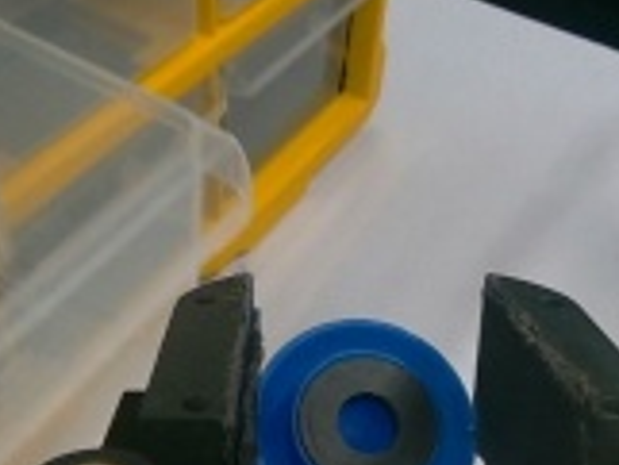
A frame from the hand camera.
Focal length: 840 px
I'm wondering how far the blue disc at (367, 432) is from the point at (186, 97).
242 mm

How far are the yellow organizer at (290, 24) and the point at (247, 28) from each other?
31 mm

How far does the point at (9, 190) sit from the point at (136, 147)?
57 mm

The yellow organizer at (290, 24) and the blue disc at (367, 432): which is further from the camera?
The yellow organizer

Give the range difference of the point at (186, 97) relative to the point at (9, 190).
104 mm

Given the point at (21, 132) and the point at (240, 51), return the one closer to the camera.
The point at (21, 132)

